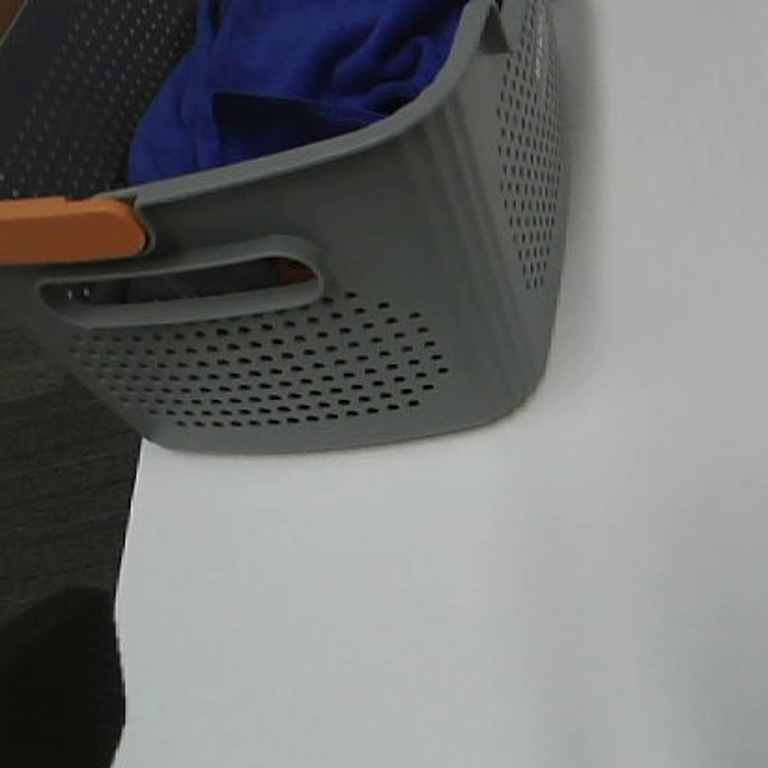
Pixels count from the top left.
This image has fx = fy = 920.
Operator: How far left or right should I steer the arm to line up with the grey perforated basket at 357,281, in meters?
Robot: 0.045 m left.
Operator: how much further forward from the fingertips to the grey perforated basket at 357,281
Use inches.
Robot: 10.0 in.
